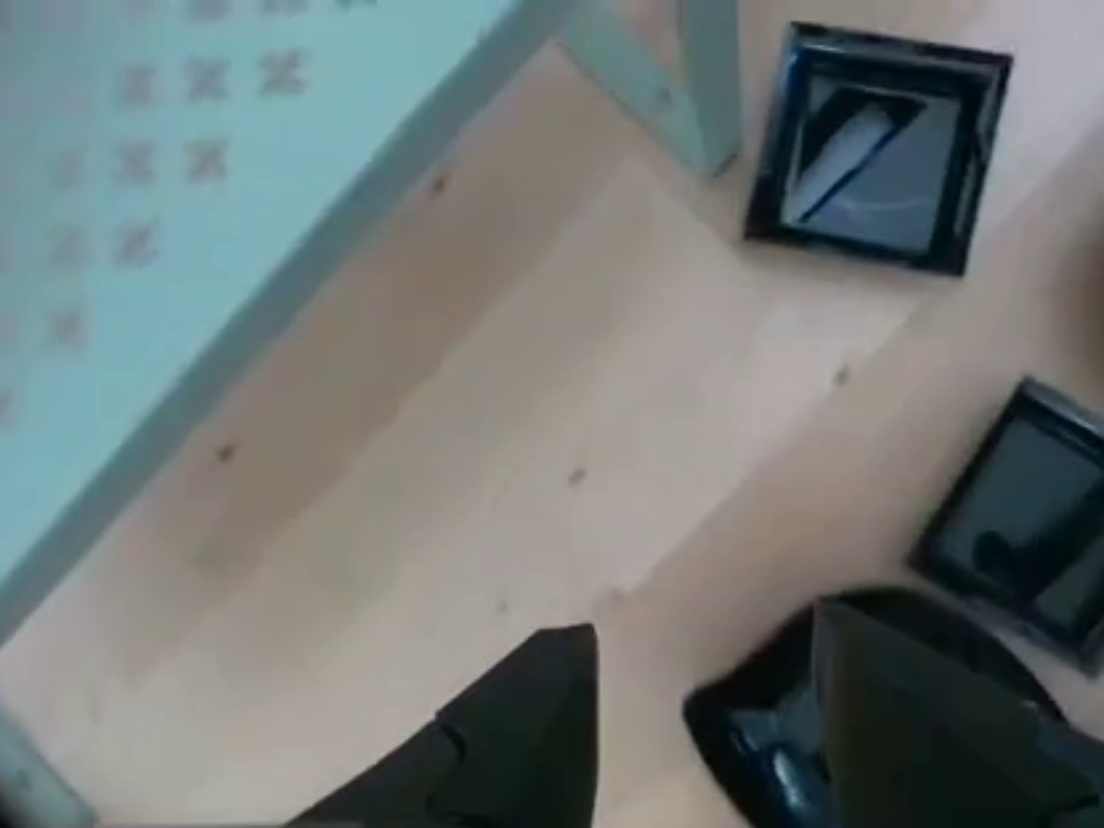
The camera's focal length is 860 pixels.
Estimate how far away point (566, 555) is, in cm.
26.6
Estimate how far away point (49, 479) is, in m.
0.119
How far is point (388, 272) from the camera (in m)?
0.268
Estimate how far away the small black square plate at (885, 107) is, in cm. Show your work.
Real size ≈ 6.1 cm
Opposite edges: (768, 127), (987, 166)
Apparent size = sqrt((987 - 768)^2 + (166 - 127)^2) = 222 px
Distance from the camera = focal length * real size / apparent size = 860 * 6.1 / 222 = 23.6 cm
